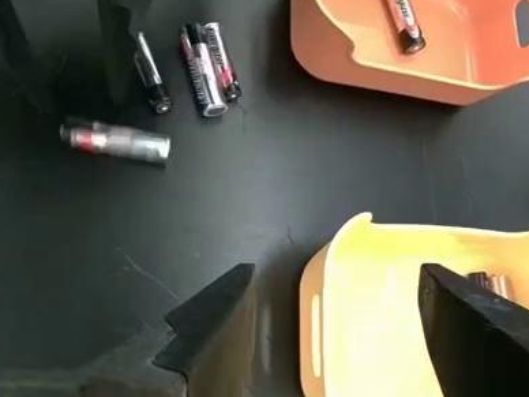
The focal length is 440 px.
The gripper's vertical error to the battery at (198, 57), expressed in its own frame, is 5cm up.
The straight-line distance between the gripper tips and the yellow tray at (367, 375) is 14cm.
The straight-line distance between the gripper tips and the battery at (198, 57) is 17cm.
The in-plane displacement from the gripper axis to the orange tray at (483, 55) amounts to 12cm right and 5cm up.
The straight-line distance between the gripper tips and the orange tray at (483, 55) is 26cm.
